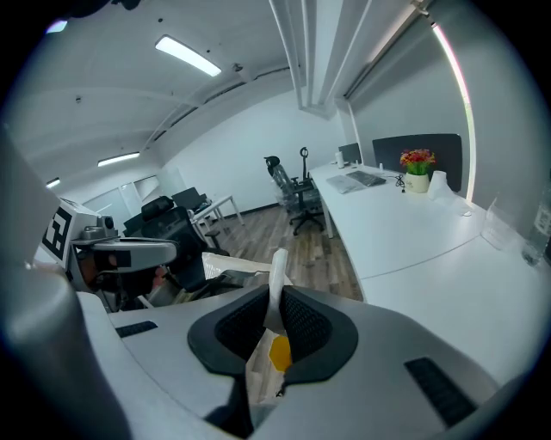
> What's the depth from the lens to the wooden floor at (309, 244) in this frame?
1.58m
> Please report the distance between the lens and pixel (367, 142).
1.42m
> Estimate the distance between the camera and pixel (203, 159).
3.04m
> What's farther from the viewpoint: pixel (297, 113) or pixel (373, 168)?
pixel (297, 113)
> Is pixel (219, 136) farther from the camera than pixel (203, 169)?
no
